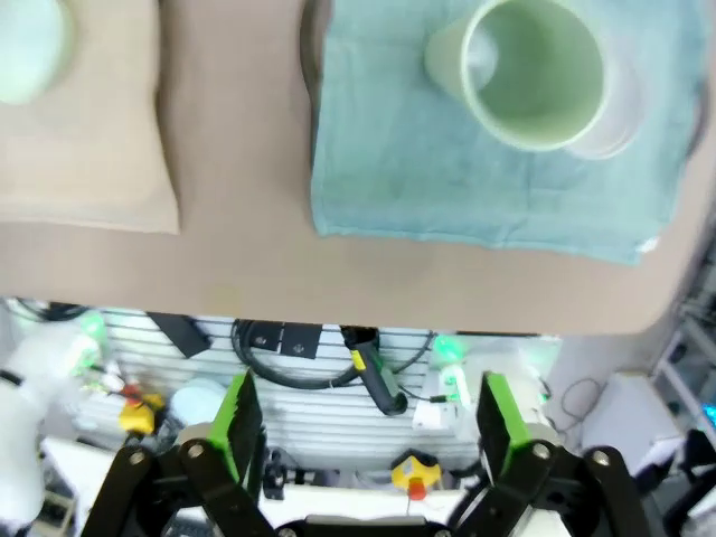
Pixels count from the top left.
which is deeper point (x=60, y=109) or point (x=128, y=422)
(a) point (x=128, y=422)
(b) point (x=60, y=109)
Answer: a
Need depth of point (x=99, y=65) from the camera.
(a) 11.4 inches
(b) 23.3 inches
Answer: a
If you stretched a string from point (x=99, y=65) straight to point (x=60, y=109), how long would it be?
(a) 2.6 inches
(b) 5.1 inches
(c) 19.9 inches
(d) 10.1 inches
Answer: a
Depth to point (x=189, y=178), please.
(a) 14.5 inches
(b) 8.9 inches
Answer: a
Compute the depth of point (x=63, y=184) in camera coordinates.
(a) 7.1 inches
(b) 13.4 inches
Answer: b
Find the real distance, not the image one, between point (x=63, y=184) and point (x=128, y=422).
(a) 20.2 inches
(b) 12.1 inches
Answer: a
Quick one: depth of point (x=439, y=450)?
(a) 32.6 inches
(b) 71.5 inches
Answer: a
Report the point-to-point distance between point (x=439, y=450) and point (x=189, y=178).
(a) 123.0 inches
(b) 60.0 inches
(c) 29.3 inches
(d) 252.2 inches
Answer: c
